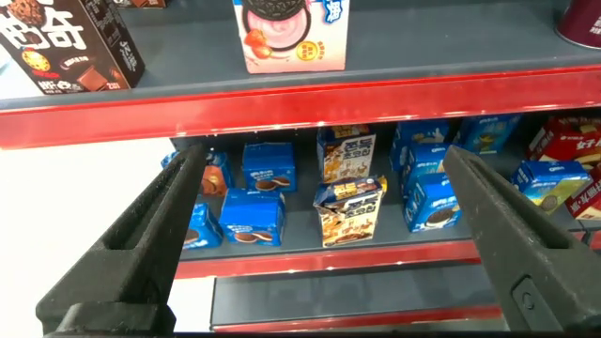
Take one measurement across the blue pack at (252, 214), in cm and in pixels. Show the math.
Actual size: about 10.4 cm
Opposite edges: (250, 243), (254, 190)
Size in the image = sqrt((254 - 250)^2 + (243 - 190)^2) = 53 px
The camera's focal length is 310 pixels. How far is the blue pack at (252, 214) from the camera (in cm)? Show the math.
Depth = focal length * actual size / size in the image = 310 * 10.4 / 53 = 60.8 cm
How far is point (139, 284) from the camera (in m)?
0.075
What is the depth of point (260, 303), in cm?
93.7
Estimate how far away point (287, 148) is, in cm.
65.1
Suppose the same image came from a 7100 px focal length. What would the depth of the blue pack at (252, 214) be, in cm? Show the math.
Depth = focal length * actual size / size in the image = 7100 * 10.4 / 53 = 1393.2 cm
